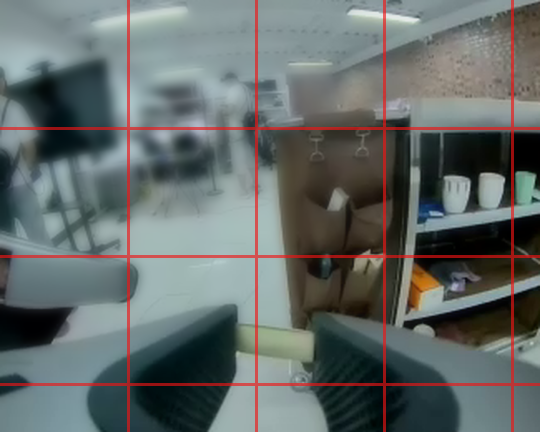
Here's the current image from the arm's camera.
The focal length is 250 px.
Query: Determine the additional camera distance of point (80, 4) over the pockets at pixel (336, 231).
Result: Close to 5.1 feet.
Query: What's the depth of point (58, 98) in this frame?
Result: Point (58, 98) sits about 4.9 feet away.
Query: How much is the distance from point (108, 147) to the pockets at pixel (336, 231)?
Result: Straight line: 6.2 feet.
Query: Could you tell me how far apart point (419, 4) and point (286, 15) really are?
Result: Roughly 6.9 feet in a straight line.
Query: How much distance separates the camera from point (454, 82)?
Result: Point (454, 82) sits about 9.0 feet away.
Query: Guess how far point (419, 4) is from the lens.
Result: Maybe 8.5 feet.
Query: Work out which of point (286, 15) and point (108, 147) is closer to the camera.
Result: Going with point (108, 147).
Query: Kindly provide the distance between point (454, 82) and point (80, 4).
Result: Somewhere around 17.2 feet.
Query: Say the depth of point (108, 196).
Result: The depth is 11.8 feet.
